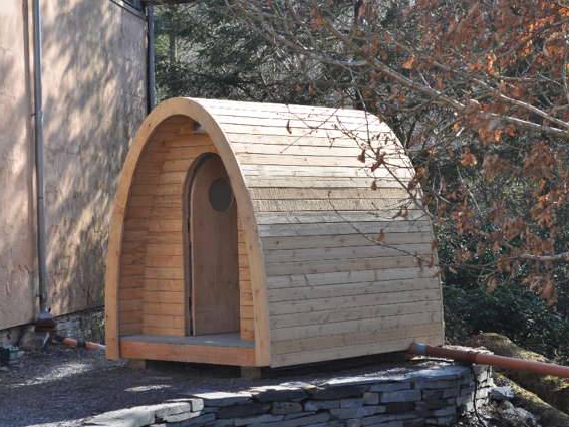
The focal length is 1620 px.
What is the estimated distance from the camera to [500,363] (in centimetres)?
1468

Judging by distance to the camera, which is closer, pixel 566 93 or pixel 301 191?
pixel 566 93

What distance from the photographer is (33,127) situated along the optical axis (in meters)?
18.7

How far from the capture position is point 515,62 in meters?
11.2

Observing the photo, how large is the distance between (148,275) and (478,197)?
433 centimetres

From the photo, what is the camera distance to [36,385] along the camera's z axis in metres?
15.2

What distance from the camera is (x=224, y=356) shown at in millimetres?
14517

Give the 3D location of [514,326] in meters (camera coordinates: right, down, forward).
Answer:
(3.07, 1.50, 21.57)

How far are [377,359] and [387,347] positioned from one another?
0.50m

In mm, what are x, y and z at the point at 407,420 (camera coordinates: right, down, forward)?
(1107, 1854, 14503)

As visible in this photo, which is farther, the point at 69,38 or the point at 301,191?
the point at 69,38

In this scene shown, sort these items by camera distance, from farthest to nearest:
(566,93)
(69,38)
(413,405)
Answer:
1. (69,38)
2. (413,405)
3. (566,93)

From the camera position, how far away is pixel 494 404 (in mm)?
15899

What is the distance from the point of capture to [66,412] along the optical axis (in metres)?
12.6

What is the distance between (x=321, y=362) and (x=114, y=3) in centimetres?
956

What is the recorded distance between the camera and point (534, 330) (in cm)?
2146

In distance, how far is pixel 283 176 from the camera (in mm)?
14631

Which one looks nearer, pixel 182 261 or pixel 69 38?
pixel 182 261

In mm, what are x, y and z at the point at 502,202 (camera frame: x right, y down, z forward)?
(1255, -64, 9320)

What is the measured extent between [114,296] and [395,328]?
9.20 ft

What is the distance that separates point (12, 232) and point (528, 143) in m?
6.81

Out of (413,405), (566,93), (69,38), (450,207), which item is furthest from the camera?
(69,38)

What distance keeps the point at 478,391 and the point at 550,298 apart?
6.41 metres
